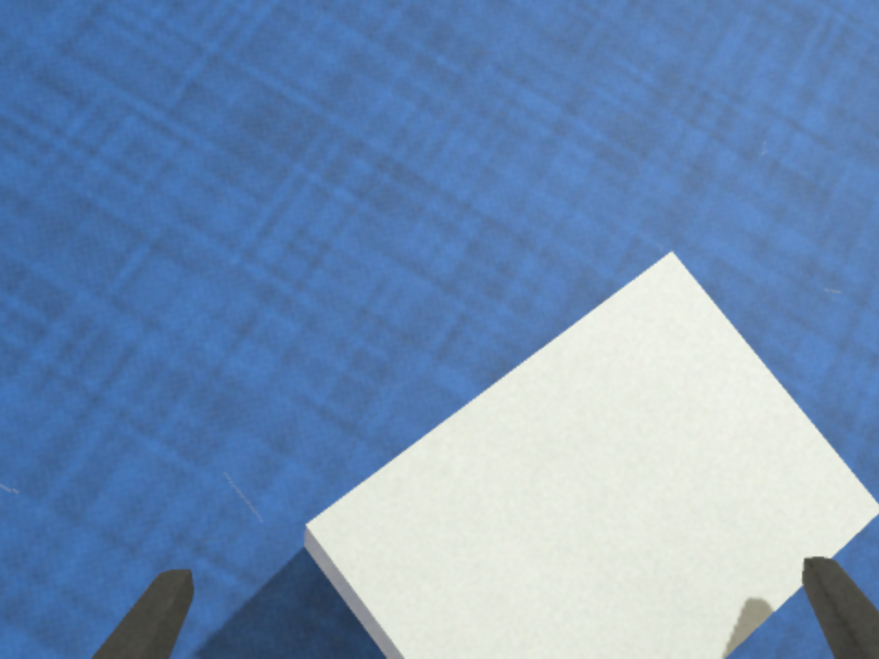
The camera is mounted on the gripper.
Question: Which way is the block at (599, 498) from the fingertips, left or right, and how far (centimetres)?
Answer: Around 1.5 cm to the right.

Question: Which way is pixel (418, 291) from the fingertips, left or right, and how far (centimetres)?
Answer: Around 1.4 cm to the left.

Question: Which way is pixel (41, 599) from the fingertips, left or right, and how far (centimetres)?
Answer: Around 7.3 cm to the left.

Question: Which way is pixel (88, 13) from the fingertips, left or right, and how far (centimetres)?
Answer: Around 7.6 cm to the left.

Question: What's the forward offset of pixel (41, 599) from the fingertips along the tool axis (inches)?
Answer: Approximately 0.7 in.

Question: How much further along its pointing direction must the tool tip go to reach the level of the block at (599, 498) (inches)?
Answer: Looks like 0.4 in.

